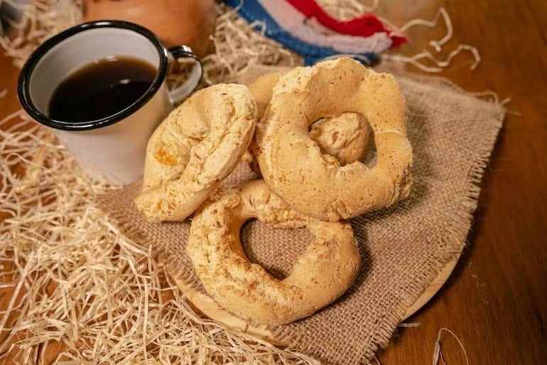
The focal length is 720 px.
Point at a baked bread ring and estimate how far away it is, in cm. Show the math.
Position in the image: (251, 277)
Edge pixels: (190, 230), (349, 284)
Size in pixels = sqrt((349 - 190)**2 + (284 - 230)**2) = 168 px
True size ~ 8.1 cm
Depth = focal length * true size / size in pixels = 720 * 8.1 / 168 = 34.7 cm
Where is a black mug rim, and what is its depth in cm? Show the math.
Position in the image: (101, 121)
Edge pixels: (18, 97), (166, 53)
Size in pixels = sqrt((166 - 18)**2 + (97 - 53)**2) = 154 px
True size ~ 8.2 cm
Depth = focal length * true size / size in pixels = 720 * 8.2 / 154 = 38.3 cm
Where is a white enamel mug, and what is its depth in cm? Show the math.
Position in the image: (118, 129)
Edge pixels: (62, 32), (143, 168)
Size in pixels = sqrt((143 - 62)**2 + (168 - 32)**2) = 158 px
True size ~ 8.8 cm
Depth = focal length * true size / size in pixels = 720 * 8.8 / 158 = 40.1 cm
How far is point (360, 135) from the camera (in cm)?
37.0
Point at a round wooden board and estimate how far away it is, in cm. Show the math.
Position in the image: (264, 331)
Edge pixels: (194, 308), (439, 289)
Size in pixels = sqrt((439 - 194)**2 + (308 - 289)**2) = 246 px
True size ~ 12.3 cm
Depth = focal length * true size / size in pixels = 720 * 12.3 / 246 = 36.0 cm
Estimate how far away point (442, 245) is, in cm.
37.1
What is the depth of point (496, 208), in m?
0.40
